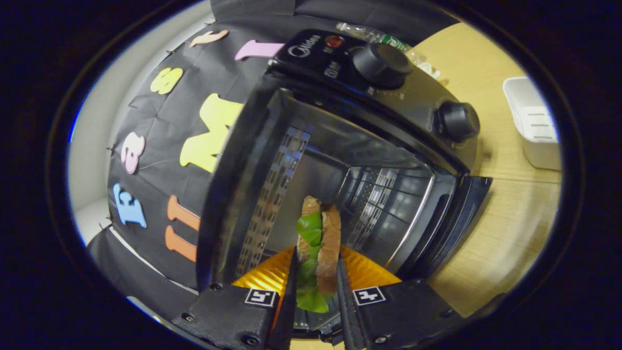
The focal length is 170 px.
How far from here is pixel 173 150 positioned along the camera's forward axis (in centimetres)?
54.5

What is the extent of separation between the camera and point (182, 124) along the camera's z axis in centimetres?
54.6

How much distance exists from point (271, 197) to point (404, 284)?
0.487ft

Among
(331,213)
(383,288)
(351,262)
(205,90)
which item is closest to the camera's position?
(383,288)

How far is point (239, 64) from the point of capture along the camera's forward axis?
53.6cm

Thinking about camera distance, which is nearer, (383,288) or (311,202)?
(383,288)

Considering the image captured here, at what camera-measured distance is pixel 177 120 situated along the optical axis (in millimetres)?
544

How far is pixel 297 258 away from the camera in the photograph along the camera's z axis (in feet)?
0.364

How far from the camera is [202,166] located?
54.6 centimetres

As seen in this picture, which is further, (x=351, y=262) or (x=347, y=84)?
(x=351, y=262)

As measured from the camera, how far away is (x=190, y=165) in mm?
549

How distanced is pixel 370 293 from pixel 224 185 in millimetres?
100

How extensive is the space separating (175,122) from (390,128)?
33.37 inches

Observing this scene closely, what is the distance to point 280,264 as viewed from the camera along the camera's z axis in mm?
100

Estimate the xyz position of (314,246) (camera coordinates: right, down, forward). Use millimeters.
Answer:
(3, 59, 112)

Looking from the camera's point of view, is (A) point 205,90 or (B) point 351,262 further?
(A) point 205,90

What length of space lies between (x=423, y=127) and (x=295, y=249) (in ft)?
0.453

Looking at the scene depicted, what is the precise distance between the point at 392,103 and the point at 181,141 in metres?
0.777

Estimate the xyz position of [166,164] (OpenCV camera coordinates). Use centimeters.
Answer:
(-64.7, -6.2, 53.7)

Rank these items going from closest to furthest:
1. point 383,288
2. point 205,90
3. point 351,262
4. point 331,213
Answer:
point 383,288 → point 351,262 → point 331,213 → point 205,90

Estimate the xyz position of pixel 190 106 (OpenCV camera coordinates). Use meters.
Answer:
(-0.539, -0.355, 0.547)

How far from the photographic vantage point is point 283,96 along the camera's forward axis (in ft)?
0.300

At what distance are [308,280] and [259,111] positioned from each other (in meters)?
0.130
